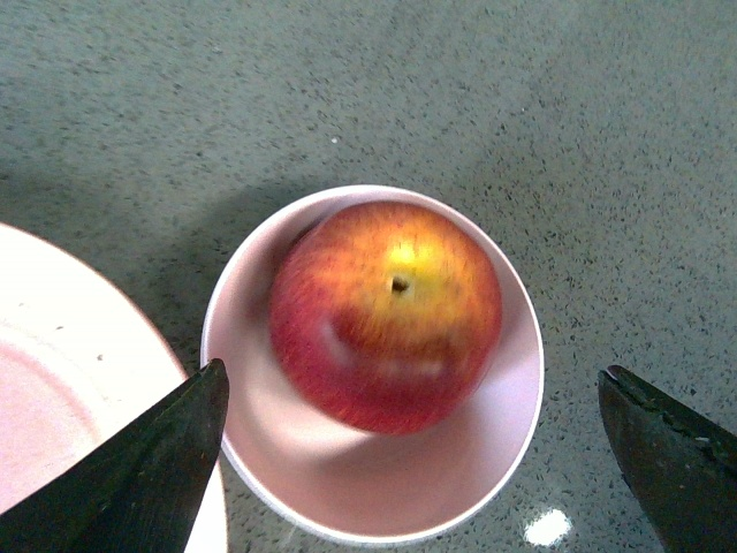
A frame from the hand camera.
From the viewpoint of this photo, the spot at pixel (479, 433) is 160 millimeters away.
Depth comparison of the spot at pixel (536, 205) and the spot at pixel (393, 523): the farther is the spot at pixel (536, 205).
The actual distance between the spot at pixel (536, 205) and the spot at pixel (195, 143) is close to 171 millimeters.
The spot at pixel (305, 174) is at a depth of 213 millimeters.
Of the two, the spot at pixel (413, 308) and the spot at pixel (195, 143), the farther is the spot at pixel (195, 143).
Going straight from the spot at pixel (305, 174) to the spot at pixel (479, 433) covers 134 millimeters.
The z-distance from the camera to the spot at pixel (488, 265) is 157 millimeters.
